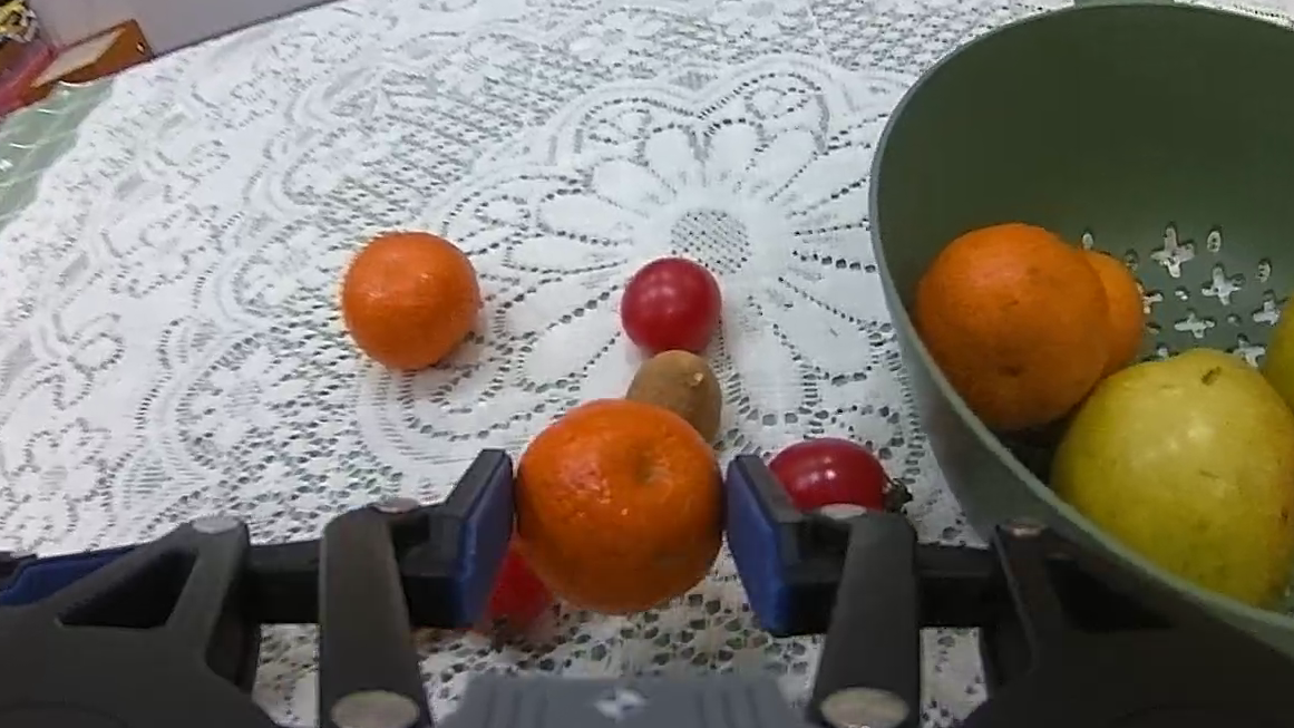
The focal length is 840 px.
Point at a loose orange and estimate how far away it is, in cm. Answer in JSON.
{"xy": [412, 299], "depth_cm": 25.8}
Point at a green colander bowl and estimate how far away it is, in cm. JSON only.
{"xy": [1192, 104], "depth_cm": 21.5}
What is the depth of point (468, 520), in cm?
10.8
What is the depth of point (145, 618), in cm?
7.3
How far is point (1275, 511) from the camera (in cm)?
12.4
